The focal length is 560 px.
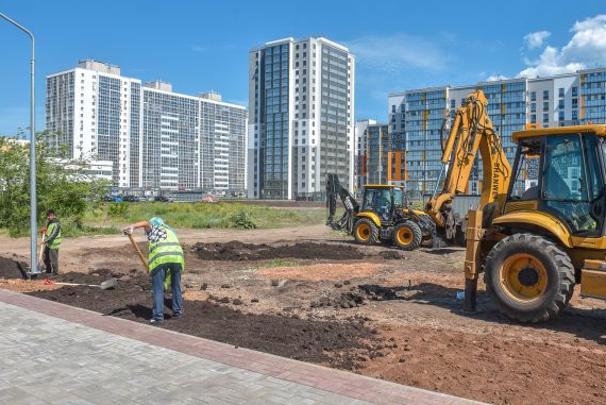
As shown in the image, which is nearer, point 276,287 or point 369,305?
point 369,305

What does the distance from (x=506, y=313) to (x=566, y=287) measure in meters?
0.98

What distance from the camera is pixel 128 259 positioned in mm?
18186

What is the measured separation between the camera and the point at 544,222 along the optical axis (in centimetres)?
810

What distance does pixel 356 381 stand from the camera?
220 inches

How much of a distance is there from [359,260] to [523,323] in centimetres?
916

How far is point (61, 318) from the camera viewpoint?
8745 millimetres

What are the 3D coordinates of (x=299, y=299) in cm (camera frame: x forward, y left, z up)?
(1072, 7, -184)

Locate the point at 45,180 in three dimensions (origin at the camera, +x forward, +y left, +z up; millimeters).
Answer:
(28067, 12647, 1102)

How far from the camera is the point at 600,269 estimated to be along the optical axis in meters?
7.48

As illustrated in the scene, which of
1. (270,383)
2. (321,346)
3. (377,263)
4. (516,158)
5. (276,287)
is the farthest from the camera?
(377,263)

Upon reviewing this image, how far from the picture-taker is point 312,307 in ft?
31.9

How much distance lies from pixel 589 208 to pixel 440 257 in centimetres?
982

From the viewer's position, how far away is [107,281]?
11.5m

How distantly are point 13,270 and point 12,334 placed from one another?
24.8ft

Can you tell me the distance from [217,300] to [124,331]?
2572 mm

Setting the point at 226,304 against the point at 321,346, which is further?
the point at 226,304

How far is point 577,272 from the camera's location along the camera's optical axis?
8238 mm

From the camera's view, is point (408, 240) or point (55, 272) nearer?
point (55, 272)

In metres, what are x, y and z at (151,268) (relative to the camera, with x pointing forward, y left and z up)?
(8.54, 2.27, -0.99)

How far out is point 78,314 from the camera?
29.6 ft

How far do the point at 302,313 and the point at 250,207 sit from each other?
50.7 metres

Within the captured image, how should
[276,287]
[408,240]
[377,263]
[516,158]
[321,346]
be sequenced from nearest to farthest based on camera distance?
[321,346] < [516,158] < [276,287] < [377,263] < [408,240]
